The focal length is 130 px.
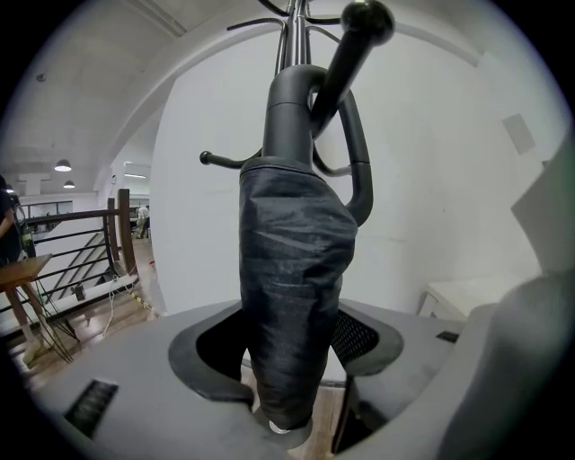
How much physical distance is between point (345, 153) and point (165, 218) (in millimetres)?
983

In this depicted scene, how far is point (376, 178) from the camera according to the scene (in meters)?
0.381

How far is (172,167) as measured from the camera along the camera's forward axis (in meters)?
0.605

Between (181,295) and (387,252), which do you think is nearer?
(387,252)

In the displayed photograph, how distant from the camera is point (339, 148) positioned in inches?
15.73

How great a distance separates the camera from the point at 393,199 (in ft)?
1.229

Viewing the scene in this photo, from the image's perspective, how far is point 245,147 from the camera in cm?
47.6

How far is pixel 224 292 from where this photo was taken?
0.570 metres

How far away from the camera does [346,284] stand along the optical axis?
435 millimetres

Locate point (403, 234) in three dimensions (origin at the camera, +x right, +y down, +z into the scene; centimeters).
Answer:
(39.0, 1.4, 37.5)

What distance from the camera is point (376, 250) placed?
0.404 meters

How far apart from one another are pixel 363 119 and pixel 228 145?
0.535 m

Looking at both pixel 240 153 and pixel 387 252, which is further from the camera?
pixel 240 153

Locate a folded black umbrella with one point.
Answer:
[292, 296]

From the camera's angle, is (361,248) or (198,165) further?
(198,165)

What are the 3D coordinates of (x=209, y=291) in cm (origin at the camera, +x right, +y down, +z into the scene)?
(-39.6, 31.4, 59.8)

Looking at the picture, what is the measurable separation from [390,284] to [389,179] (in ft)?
1.189

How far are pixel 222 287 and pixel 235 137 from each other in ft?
2.197
